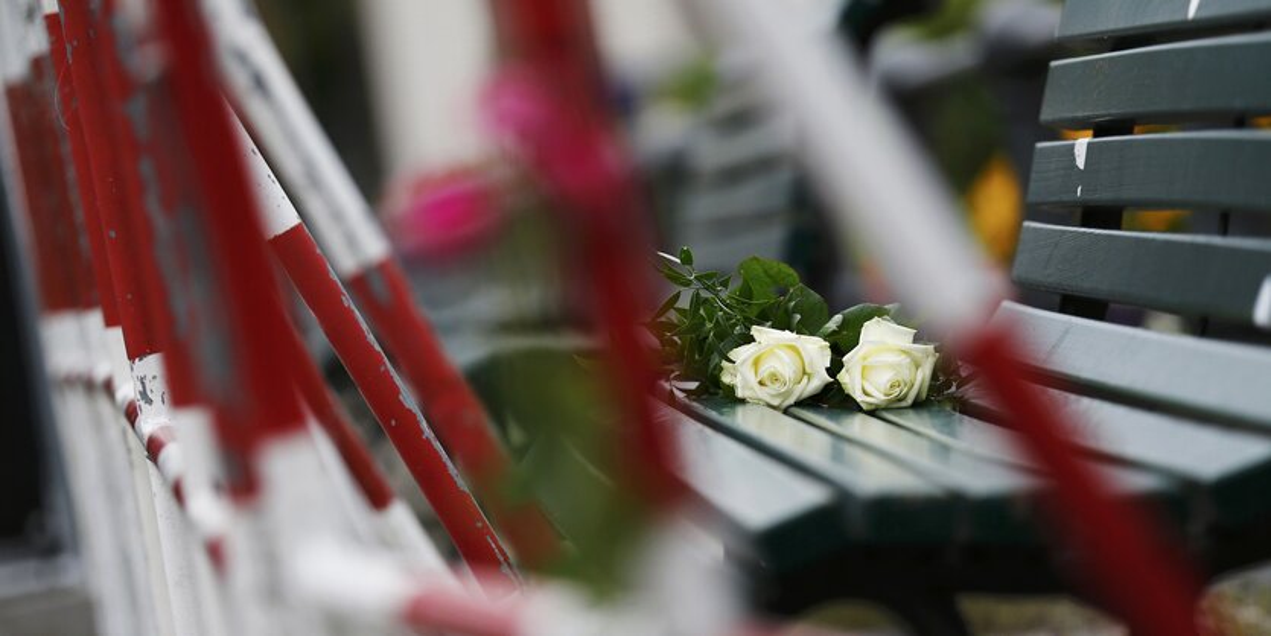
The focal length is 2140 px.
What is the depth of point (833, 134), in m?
0.79
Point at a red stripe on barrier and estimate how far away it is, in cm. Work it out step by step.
Pixel: (388, 402)
Opposite edges: (285, 232), (513, 578)
Span in pixels = √((513 − 285)² + (578 − 232)²) = 414 px
True span ≈ 23.5 cm
Depth = focal length × true span / span in pixels = 2140 × 23.5 / 414 = 121.5 cm
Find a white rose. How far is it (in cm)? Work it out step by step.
Pixel: (778, 367)
Opposite edges: (720, 375), (828, 362)
Span in pixels = √((828 − 720)² + (375 − 362)²) = 109 px
True span ≈ 6.7 cm
Depth = focal length × true span / span in pixels = 2140 × 6.7 / 109 = 131.5 cm
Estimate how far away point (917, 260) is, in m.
0.78
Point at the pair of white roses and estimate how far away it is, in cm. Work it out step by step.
Pixel: (810, 362)
Opposite edges: (720, 372), (935, 365)
Span in pixels = √((935 − 720)² + (372 − 365)²) = 215 px
True span ≈ 13.1 cm
Depth = focal length × true span / span in pixels = 2140 × 13.1 / 215 = 130.4 cm
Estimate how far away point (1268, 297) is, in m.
1.18
